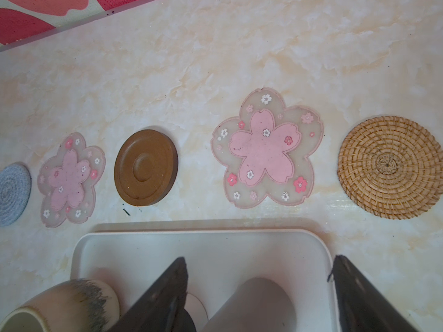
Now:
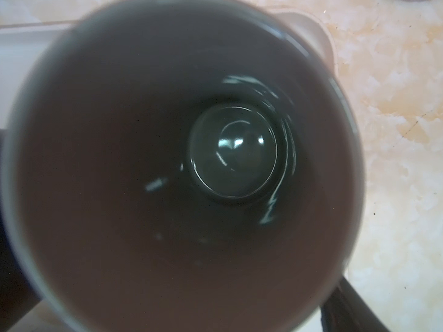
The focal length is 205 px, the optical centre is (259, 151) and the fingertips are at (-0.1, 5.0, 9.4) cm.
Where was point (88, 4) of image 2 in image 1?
[193, 212]
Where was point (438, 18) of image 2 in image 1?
[416, 231]
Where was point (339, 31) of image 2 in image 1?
[337, 236]
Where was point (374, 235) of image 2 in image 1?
out of view
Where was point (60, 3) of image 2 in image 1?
[181, 211]
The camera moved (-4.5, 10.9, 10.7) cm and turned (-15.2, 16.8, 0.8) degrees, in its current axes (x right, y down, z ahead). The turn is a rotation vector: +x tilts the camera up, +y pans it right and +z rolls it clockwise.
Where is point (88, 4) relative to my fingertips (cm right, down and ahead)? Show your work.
Same point in image 1: (193, 212)
Lens distortion: small, but non-square pixels can throw off triangulation
Estimated depth ≈ 15.0 cm
Right of the camera ≈ -12.6 cm
Down from the camera ≈ -10.1 cm
Offset = (right, down, depth) - fingertips = (-12.6, -10.1, 15.0) - (-0.1, 5.0, 9.4) = (-12.5, -15.1, 5.6) cm
Between the fingers? no
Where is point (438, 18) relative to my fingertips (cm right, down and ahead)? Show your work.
Same point in image 1: (416, 231)
Lens distortion: small, but non-square pixels can throw off triangulation
Estimated depth ≈ 15.9 cm
Right of the camera ≈ 13.9 cm
Down from the camera ≈ -9.7 cm
Offset = (right, down, depth) - fingertips = (13.9, -9.7, 15.9) - (-0.1, 5.0, 9.4) = (14.0, -14.7, 6.5) cm
Between the fingers? no
